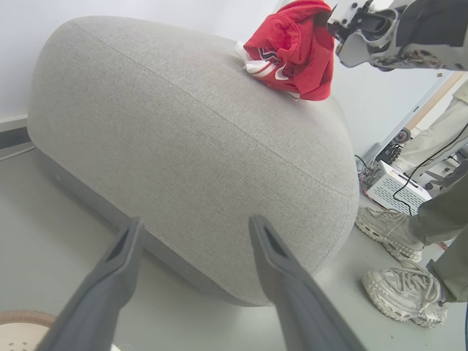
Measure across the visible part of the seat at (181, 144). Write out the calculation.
Actual size: about 53.4 cm
Edges: (36, 63), (347, 237)
Size in the image = sqrt((347 - 36)^2 + (237 - 63)^2) = 356 px
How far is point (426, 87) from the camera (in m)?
1.25
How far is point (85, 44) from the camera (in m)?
0.37
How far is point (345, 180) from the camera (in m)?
0.35
